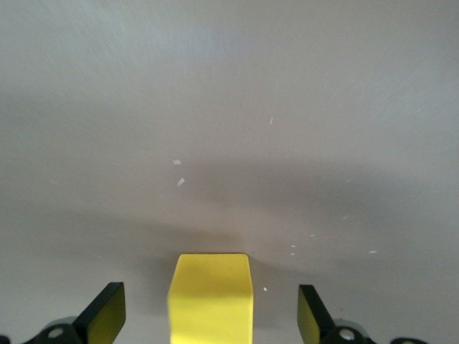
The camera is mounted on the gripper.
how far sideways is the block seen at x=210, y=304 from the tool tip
Looks like 2 millimetres to the left.
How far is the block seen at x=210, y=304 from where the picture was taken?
I'd say 162 millimetres.
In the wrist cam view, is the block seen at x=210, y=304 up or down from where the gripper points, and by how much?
You need 6 millimetres down.
